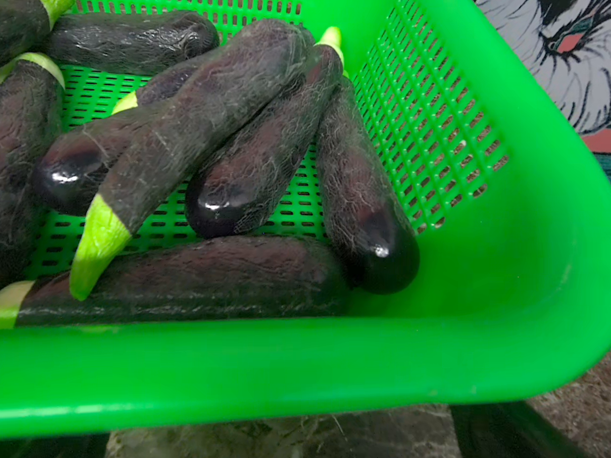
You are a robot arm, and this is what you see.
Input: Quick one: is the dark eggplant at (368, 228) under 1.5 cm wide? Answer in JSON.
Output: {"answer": false}
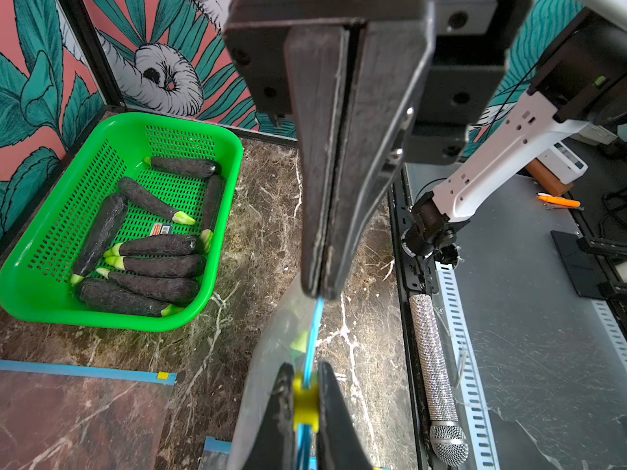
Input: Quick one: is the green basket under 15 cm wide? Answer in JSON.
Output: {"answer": false}
